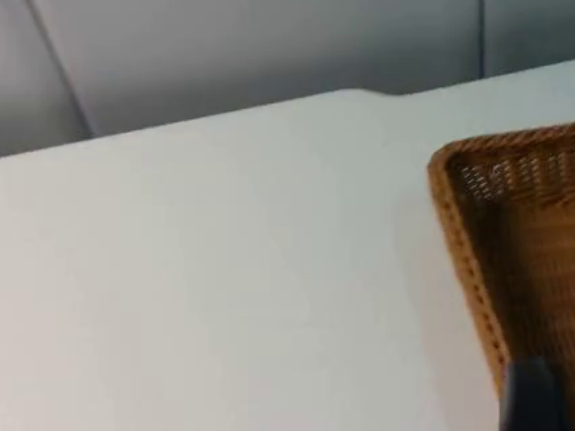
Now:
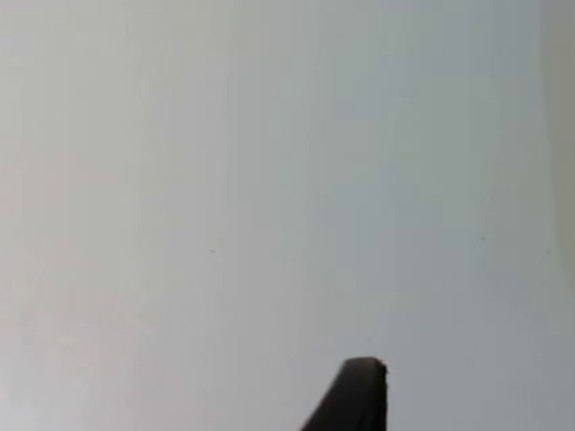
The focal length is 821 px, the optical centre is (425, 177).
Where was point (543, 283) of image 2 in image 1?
out of view
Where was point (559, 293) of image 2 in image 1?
out of view
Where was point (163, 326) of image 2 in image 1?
out of view
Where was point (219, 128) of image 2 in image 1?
out of view
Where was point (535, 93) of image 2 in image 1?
[403, 320]
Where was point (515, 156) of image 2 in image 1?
[397, 397]
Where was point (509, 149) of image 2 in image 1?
[391, 390]
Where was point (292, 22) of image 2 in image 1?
[148, 294]
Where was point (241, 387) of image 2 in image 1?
out of view
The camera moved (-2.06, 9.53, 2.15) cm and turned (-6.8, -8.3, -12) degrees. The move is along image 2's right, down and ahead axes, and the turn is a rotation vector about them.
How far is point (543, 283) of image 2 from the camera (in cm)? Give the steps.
In image 1: out of view, so can't triangulate
Depth ≈ 47.0 cm
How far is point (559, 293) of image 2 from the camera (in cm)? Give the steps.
In image 1: out of view, so can't triangulate
Depth ≈ 46.6 cm
